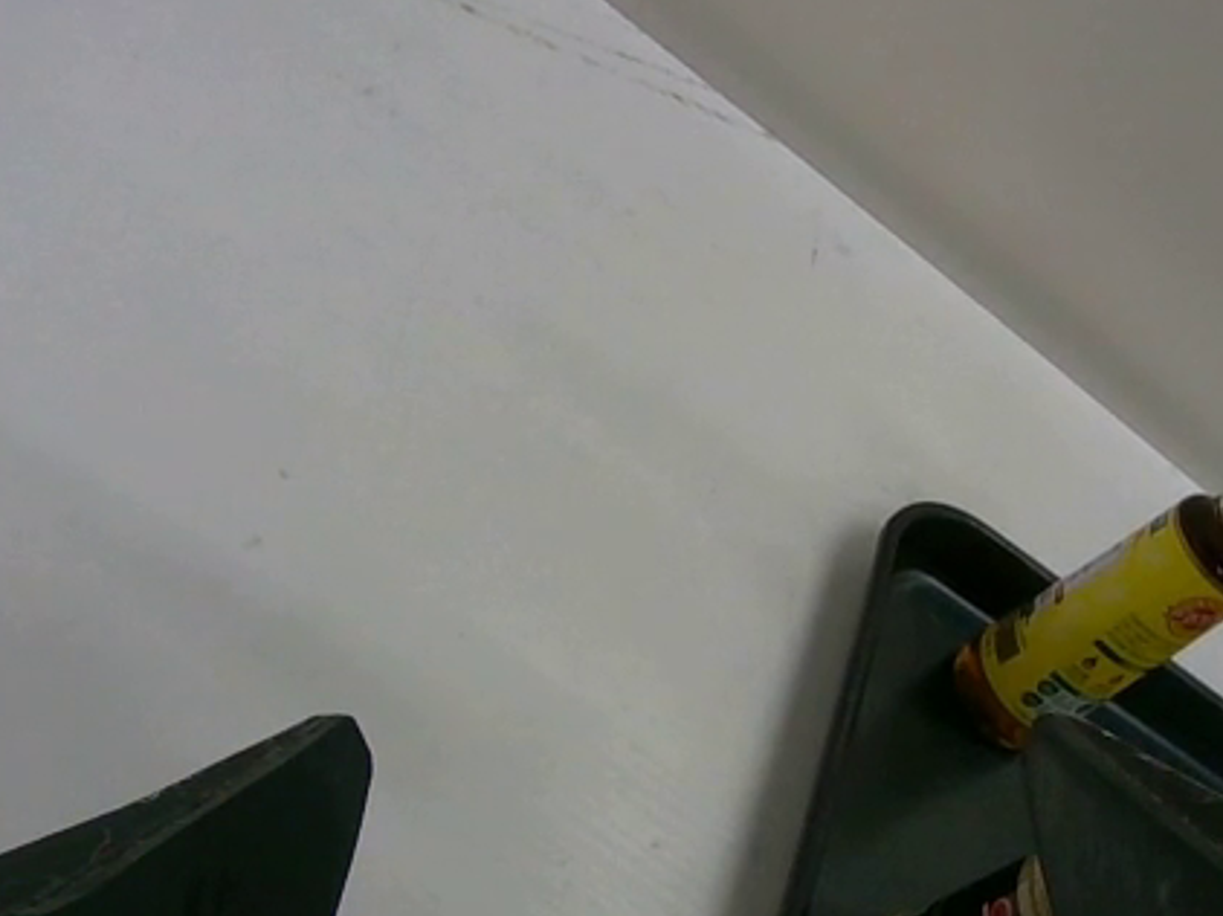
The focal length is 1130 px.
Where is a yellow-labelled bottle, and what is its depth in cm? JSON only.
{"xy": [1111, 621], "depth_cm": 35.1}
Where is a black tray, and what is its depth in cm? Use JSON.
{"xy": [917, 810], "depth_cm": 36.4}
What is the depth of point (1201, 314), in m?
0.566
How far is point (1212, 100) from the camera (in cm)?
49.8
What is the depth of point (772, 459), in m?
0.417
